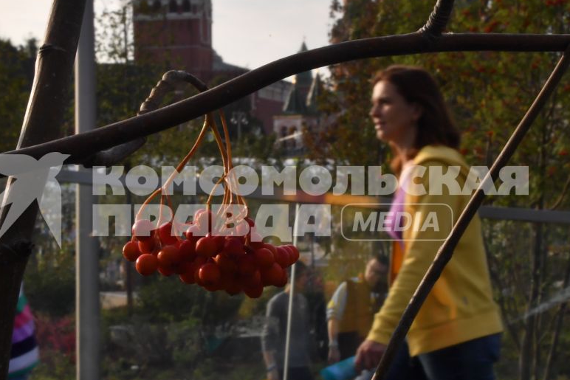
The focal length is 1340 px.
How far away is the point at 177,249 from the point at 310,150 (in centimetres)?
1485

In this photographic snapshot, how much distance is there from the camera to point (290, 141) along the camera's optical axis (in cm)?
2329

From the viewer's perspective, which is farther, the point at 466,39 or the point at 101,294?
the point at 101,294

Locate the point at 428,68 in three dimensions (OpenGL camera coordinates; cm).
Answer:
(127, 108, -1186)

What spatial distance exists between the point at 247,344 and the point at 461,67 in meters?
7.03

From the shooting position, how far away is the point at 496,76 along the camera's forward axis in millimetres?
11569

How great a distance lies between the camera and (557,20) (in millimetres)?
11754

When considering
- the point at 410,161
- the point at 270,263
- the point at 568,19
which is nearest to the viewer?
the point at 270,263

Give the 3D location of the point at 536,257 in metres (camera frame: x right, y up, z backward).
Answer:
(0.95, -0.25, -5.08)

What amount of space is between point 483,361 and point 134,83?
537 inches

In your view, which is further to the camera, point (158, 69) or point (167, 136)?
point (158, 69)

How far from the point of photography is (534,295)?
16.4ft

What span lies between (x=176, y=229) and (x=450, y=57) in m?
10.6

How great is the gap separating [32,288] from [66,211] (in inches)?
17.4

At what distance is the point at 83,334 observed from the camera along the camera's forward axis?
16.6ft

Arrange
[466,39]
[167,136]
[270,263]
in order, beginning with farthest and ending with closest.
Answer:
[167,136] > [270,263] > [466,39]

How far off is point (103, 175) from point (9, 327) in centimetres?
406

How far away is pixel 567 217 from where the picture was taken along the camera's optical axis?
501 cm

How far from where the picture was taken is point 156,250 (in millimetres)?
1634

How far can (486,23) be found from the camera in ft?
39.3

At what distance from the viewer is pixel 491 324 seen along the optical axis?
430 centimetres

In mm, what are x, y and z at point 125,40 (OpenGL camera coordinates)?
(-2163, 2016, -18041)

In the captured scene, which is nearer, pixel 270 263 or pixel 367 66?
pixel 270 263
